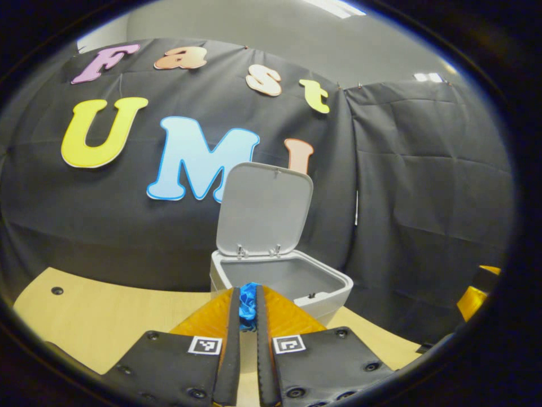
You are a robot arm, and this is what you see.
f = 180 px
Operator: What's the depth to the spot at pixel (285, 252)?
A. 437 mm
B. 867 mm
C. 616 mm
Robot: A. 437 mm
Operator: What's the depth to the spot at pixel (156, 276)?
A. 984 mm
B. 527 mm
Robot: B. 527 mm
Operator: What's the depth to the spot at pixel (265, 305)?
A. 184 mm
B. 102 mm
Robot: B. 102 mm
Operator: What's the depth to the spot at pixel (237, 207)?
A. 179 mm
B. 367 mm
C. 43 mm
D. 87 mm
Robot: B. 367 mm
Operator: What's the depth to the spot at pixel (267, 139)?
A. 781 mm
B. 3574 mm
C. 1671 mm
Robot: A. 781 mm
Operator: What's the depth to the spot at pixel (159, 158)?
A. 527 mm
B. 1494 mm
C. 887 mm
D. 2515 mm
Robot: A. 527 mm
